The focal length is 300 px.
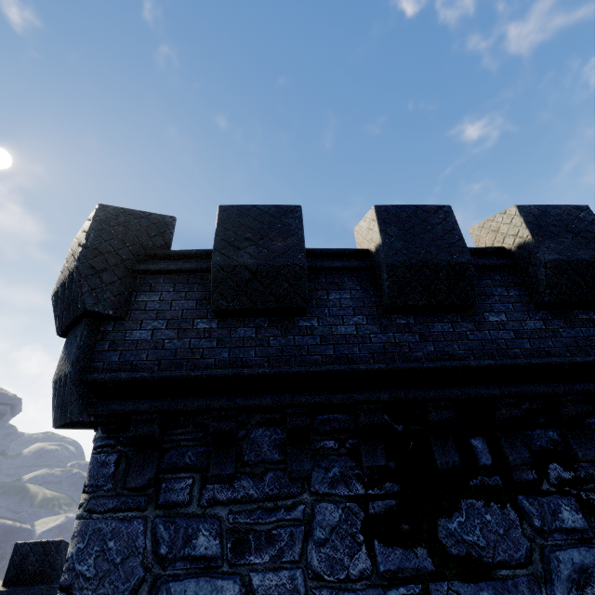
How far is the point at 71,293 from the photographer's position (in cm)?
429

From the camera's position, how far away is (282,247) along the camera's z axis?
14.6ft

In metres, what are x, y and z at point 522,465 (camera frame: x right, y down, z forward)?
(3.00, 2.25, 3.98)

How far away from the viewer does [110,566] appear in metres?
3.45

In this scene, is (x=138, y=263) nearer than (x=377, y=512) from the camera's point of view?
No

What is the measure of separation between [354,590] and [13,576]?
11.0 metres

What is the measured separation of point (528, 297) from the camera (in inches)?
192

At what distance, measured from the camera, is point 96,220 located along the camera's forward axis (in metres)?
4.53

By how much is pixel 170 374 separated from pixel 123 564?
2.17m

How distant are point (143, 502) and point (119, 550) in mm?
502

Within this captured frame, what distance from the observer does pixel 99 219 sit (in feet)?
15.0

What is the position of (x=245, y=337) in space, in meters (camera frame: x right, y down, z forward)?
(-0.75, 0.59, 4.32)

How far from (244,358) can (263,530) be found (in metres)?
2.11

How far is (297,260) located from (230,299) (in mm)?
1117

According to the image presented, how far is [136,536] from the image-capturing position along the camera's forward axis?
3586 millimetres

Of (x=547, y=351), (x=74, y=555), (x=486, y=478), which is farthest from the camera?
(x=547, y=351)

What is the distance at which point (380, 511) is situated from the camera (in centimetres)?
382

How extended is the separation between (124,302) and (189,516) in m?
3.00

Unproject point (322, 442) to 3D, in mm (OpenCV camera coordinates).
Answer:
(345, 2035, 4160)

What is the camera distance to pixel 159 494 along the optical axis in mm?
3795

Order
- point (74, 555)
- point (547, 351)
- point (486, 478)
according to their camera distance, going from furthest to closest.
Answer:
point (547, 351), point (486, 478), point (74, 555)

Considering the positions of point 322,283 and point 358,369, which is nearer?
point 358,369
